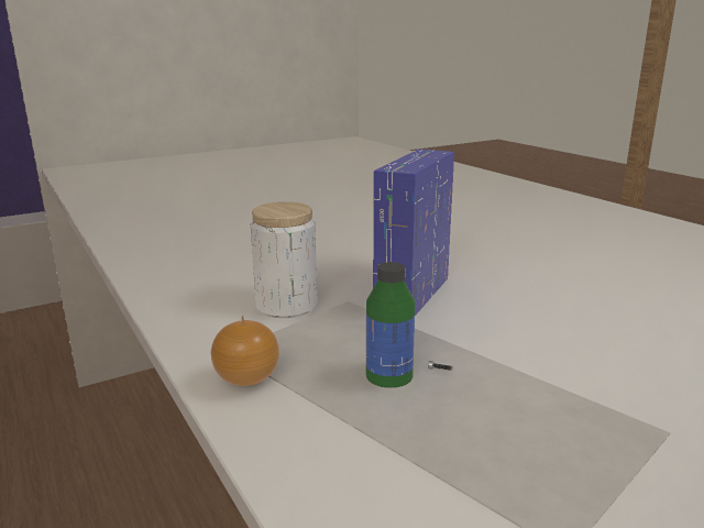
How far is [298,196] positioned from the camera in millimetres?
1500

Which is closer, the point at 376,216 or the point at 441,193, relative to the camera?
the point at 376,216

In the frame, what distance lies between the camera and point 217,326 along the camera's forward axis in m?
0.84

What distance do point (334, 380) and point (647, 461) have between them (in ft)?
1.07

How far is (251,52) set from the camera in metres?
2.04

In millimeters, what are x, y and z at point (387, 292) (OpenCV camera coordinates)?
(38, 30, 657)

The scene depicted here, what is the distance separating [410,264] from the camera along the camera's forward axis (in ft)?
2.68

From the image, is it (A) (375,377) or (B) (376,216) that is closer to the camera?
(A) (375,377)

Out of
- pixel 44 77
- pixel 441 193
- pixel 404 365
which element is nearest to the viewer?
pixel 404 365

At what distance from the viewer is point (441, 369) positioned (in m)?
0.72

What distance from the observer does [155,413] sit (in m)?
1.95

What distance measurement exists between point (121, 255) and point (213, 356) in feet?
1.72

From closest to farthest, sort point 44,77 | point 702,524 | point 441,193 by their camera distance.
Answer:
point 702,524, point 441,193, point 44,77

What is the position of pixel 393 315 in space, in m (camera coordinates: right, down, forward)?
(0.044, 0.055, 0.655)

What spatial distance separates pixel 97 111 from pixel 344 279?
1.25 meters

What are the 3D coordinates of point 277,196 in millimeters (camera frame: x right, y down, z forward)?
(-182, -166, 1502)

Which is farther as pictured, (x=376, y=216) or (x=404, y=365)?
(x=376, y=216)

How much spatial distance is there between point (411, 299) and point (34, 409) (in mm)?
1744

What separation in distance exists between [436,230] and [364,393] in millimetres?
305

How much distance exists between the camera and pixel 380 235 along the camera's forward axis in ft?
2.70

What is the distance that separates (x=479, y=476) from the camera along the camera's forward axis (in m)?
0.55

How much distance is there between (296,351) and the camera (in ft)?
2.52

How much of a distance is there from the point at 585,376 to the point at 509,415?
13.3 centimetres
